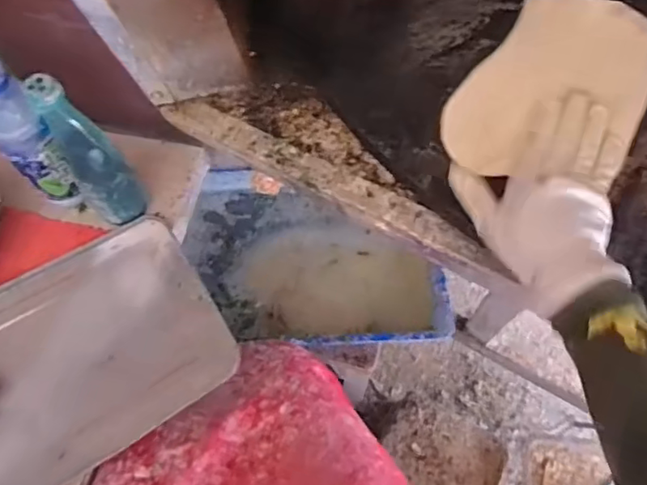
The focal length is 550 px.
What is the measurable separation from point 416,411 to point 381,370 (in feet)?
0.752

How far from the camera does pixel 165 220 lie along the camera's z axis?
0.662m

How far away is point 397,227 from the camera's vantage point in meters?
0.563

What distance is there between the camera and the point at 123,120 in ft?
7.241

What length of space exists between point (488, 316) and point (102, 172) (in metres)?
0.783

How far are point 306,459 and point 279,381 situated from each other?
0.108m

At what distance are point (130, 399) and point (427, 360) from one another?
0.923 m

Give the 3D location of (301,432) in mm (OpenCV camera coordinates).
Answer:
(-25, 202, 588)

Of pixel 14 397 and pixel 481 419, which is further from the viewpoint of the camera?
pixel 481 419

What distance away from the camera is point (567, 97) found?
49.4 centimetres

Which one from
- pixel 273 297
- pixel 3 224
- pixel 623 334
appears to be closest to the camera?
pixel 623 334

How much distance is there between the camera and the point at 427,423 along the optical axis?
1109 mm

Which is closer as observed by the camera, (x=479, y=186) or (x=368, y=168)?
(x=479, y=186)

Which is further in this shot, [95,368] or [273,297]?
[273,297]

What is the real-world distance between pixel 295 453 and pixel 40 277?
0.349 metres

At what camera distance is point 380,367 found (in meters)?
1.344

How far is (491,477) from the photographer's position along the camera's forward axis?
1079 millimetres

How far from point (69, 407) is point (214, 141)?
323mm

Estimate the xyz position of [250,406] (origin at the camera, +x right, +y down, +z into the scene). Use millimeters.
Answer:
(-82, 183, 613)

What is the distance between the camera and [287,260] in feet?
3.182

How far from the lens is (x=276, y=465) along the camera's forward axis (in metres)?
0.560

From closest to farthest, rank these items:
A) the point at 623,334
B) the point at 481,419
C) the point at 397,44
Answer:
the point at 623,334
the point at 397,44
the point at 481,419

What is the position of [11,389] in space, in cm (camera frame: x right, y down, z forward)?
(-32.7, 15.3, 56.3)
